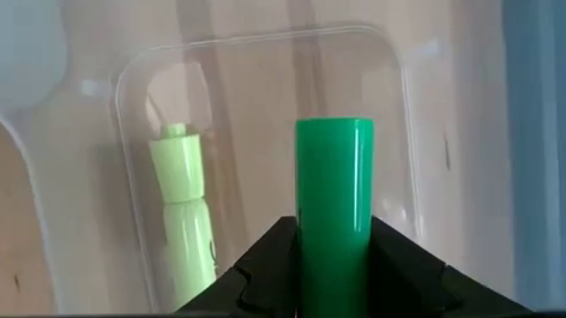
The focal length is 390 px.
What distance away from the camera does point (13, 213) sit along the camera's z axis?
153mm

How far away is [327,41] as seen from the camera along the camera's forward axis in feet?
0.521

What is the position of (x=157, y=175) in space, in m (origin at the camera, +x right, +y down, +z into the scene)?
(-0.046, 0.006, 0.143)

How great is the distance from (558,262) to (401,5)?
0.129 meters

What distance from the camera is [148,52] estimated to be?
15.3 cm

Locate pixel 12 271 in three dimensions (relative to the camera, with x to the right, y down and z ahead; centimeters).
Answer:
(-10.7, 4.5, 15.5)

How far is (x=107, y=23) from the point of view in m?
0.150

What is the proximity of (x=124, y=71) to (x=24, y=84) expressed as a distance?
0.034 meters

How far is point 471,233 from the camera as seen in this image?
0.172 meters

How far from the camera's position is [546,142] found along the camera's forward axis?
0.519 feet

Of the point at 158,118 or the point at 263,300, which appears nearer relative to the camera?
the point at 263,300

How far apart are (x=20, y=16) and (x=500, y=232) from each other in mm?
212

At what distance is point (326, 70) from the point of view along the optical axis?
6.28 inches

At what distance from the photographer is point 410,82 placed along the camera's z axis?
16.3 centimetres

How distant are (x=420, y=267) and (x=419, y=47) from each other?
0.383 feet

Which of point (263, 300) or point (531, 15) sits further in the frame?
point (531, 15)

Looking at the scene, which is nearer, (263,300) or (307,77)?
(263,300)

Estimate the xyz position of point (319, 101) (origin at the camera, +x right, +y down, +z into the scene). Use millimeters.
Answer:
(15, -24, 161)

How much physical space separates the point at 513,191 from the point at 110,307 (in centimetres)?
18.1

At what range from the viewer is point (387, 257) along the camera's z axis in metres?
0.078

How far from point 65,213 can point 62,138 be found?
29 mm
